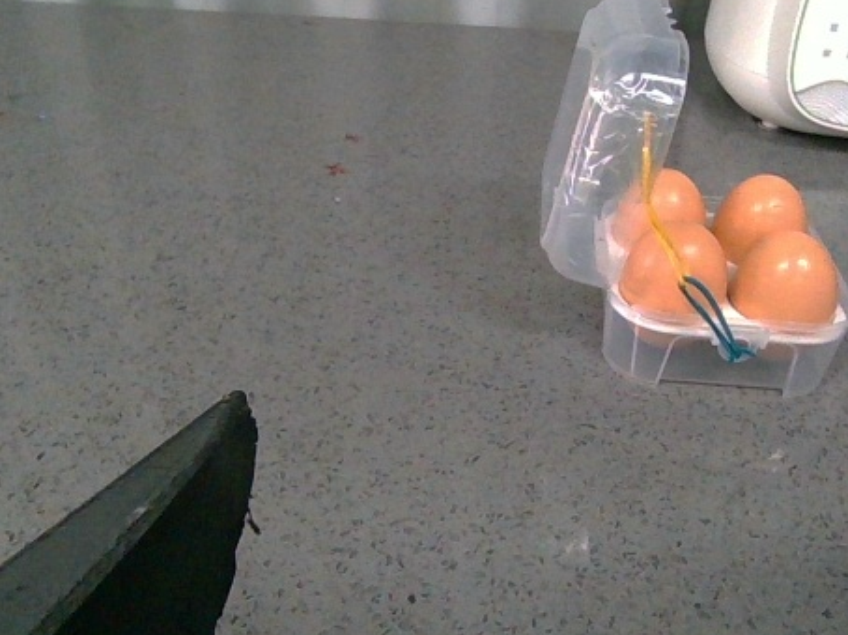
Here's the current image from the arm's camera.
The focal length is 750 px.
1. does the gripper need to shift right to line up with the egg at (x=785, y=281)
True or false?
True
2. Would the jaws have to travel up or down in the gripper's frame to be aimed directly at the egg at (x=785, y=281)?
Down
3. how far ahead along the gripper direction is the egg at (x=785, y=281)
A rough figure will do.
0.17 m
